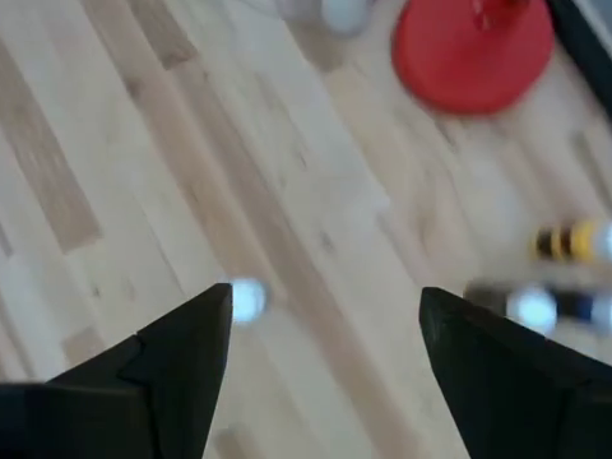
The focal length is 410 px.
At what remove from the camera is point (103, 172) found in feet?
1.345

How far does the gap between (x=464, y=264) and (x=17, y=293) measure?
443mm

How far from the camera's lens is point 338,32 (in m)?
0.423

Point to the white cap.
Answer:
[247, 302]

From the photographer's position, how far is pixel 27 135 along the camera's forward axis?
16.25 inches

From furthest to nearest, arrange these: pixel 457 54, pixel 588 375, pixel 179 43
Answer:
pixel 179 43 → pixel 457 54 → pixel 588 375

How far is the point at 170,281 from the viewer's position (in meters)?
0.402

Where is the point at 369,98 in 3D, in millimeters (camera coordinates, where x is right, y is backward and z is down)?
(63, -417, -131)

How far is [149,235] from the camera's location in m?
0.405

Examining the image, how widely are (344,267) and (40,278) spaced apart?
30.4 centimetres

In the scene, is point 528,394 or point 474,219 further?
point 474,219

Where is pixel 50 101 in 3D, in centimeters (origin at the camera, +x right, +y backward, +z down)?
(-26.5, -41.6, -13.3)

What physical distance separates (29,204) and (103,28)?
198 mm

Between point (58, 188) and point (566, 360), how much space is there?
454mm

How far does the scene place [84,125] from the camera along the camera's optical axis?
414 mm

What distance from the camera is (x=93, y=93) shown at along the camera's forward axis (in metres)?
0.417

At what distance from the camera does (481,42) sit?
0.391 meters

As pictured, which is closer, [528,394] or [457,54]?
[528,394]
